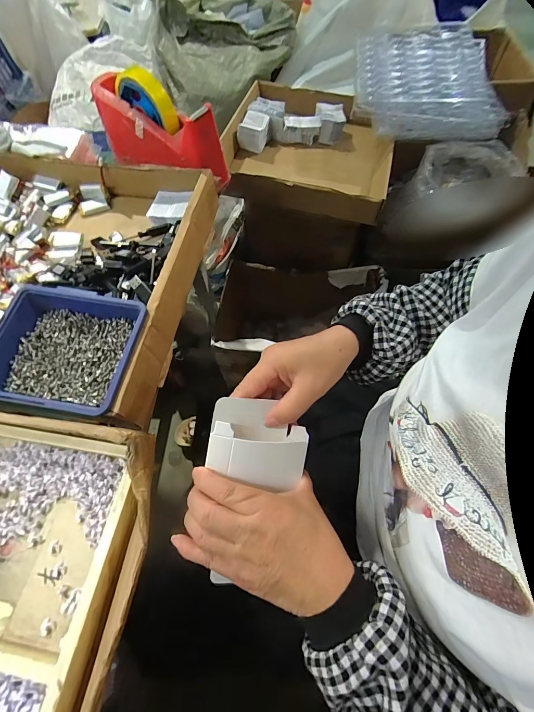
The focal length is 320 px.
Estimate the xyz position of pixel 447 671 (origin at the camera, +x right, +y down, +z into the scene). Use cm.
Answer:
(12.5, 21.7, 22.3)

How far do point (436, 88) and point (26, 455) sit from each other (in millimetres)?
922

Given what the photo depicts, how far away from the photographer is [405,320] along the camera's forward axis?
12.19 inches

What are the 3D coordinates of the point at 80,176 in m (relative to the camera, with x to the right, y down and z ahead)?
(-0.272, -0.262, 0.473)

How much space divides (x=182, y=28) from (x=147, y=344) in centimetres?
136.7

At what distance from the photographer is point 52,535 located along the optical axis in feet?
0.948

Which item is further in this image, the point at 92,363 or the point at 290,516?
the point at 92,363

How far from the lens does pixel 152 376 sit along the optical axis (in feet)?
1.129

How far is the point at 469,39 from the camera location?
0.707 metres

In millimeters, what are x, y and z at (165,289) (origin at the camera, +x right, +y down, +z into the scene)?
(-111, -74, 356)

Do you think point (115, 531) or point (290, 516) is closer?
point (290, 516)

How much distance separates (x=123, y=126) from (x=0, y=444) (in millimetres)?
437

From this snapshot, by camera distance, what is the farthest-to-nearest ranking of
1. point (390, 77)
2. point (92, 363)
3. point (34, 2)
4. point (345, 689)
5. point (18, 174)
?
1. point (34, 2)
2. point (390, 77)
3. point (18, 174)
4. point (92, 363)
5. point (345, 689)

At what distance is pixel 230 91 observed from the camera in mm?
1126

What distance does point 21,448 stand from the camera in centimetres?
32.0

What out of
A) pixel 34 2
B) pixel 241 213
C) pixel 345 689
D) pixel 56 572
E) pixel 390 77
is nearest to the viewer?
pixel 345 689

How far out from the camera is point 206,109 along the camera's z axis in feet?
1.311

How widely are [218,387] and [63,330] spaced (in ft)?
2.720

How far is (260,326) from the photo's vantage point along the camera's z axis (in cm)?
110.0

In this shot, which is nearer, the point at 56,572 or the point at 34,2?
the point at 56,572

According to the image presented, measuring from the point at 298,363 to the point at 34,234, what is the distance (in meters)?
0.417

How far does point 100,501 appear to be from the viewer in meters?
0.297

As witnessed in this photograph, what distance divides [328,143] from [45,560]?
3.051 ft
